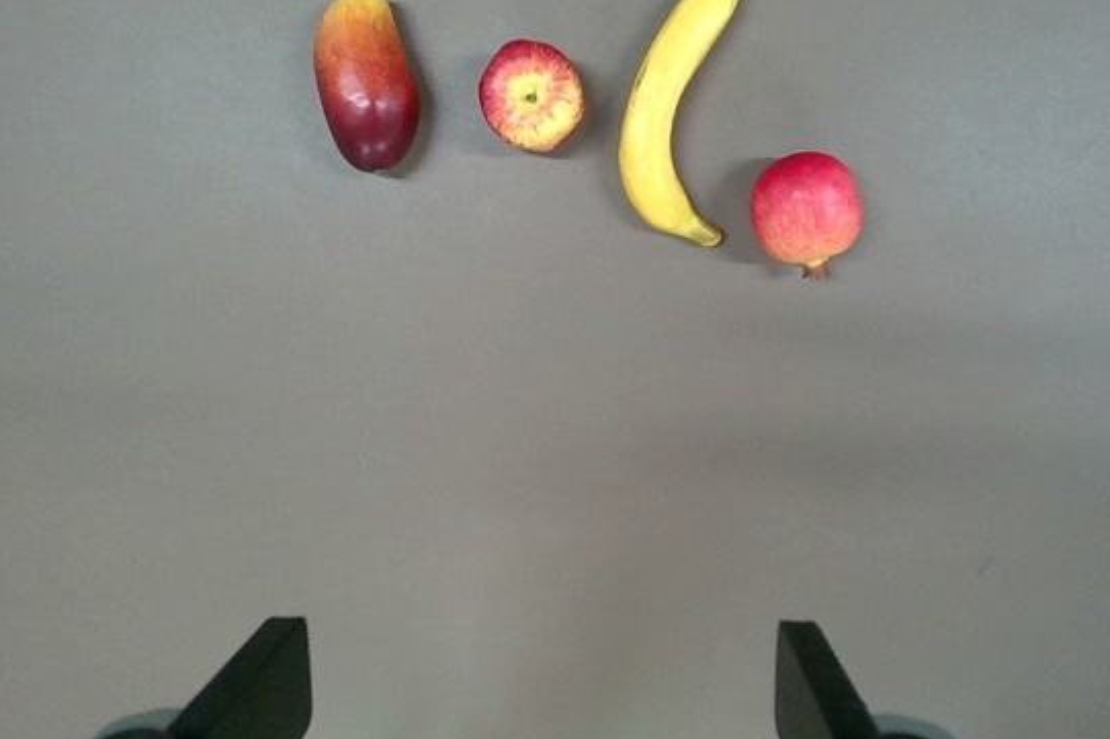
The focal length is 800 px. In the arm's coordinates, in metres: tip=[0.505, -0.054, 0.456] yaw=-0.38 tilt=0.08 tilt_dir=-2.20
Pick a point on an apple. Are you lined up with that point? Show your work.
Apple: pixel (533, 97)
Going straight down, the gripper lands at: (591, 343)
Offset right in the image ≈ -0.033 m
Offset up in the image ≈ 0.175 m
Image right, in the arm's axes = (cos(yaw), sin(yaw)) = (cos(-0.38), sin(-0.38)) = (0.929, -0.371)
Image up, in the arm's axes = (-sin(yaw), cos(yaw)) = (0.371, 0.929)
Move = offset right × image right + offset up × image up = -0.033 × (0.929, -0.371) + 0.175 × (0.371, 0.929) = (0.034, 0.175) m
Target = tip + move = (0.505, -0.054) + (0.034, 0.175) = (0.539, 0.121) m
Length of the move = √(0.034² + 0.175²) = 0.178 m
Lined up (within 0.02 m)? 0.178 ≥ 0.02, so no
